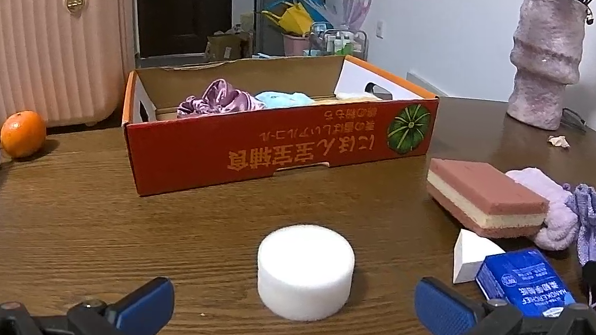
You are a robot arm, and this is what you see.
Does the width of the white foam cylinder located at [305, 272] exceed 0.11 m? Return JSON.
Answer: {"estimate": false}
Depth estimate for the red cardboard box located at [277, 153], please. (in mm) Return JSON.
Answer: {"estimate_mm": 355}
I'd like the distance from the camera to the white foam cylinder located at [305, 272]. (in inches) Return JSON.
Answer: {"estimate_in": 8.3}
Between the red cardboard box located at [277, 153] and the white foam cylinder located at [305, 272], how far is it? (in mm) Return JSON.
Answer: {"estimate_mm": 167}
